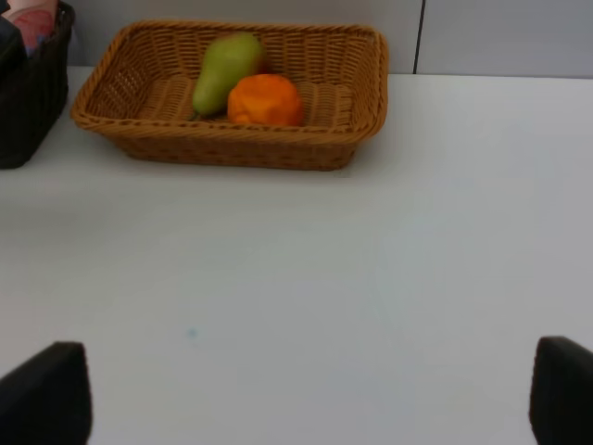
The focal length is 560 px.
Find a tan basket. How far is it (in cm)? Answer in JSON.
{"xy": [356, 139], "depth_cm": 49.4}
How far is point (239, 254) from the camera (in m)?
0.490
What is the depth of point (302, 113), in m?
0.561
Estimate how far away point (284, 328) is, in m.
0.436
